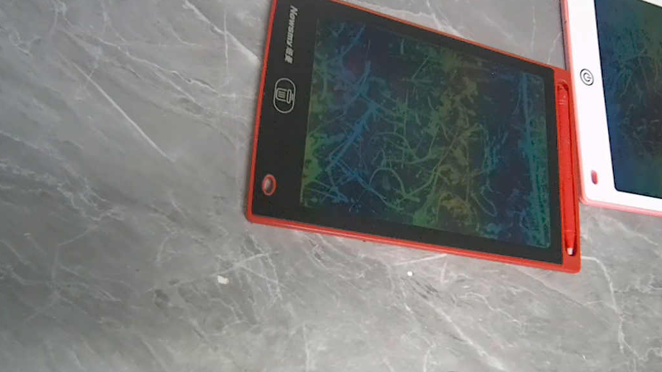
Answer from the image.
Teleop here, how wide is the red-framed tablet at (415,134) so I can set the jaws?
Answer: 14.2 centimeters
